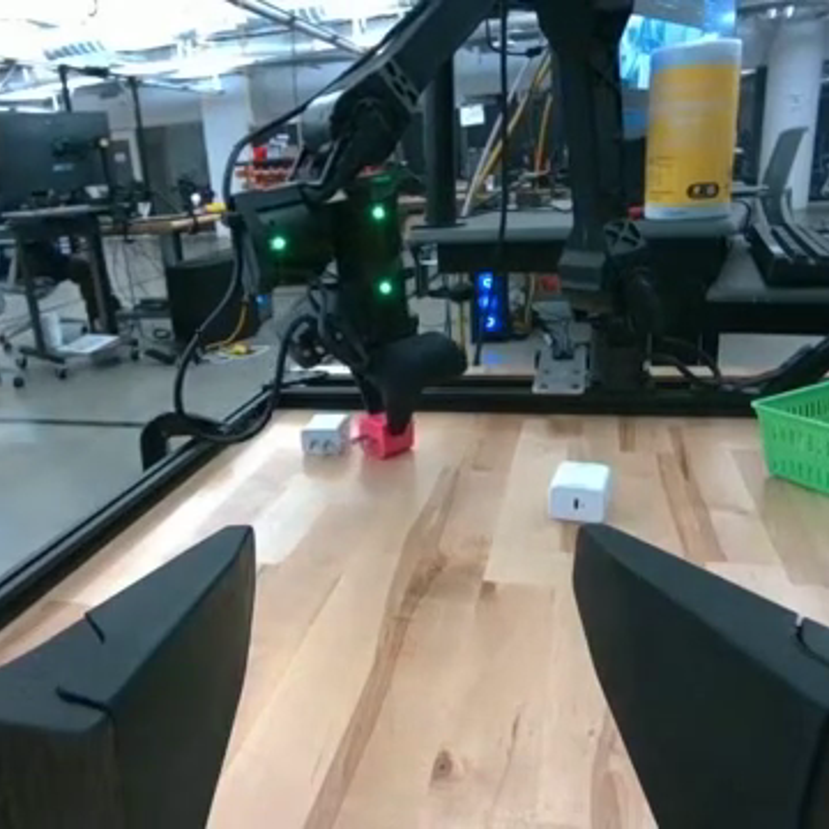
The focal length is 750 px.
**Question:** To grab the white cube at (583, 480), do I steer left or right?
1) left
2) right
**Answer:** 2

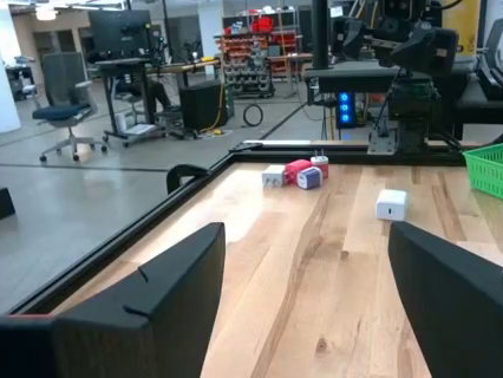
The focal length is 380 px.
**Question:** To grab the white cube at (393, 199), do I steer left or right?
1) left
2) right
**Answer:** 2

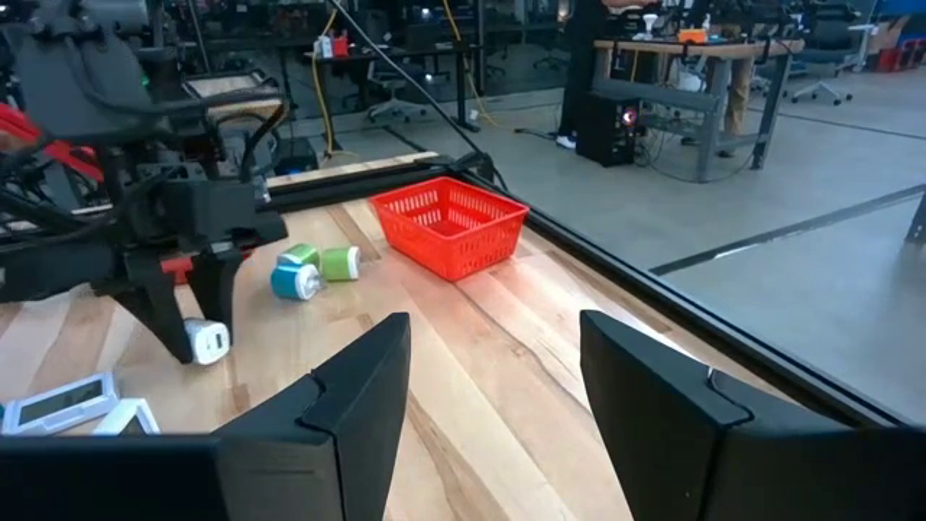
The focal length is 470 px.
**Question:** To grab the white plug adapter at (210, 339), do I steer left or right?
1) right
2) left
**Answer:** 2

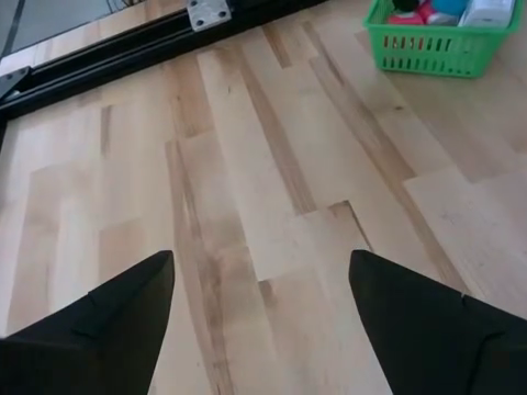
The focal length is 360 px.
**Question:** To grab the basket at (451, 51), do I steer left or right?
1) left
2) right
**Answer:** 2

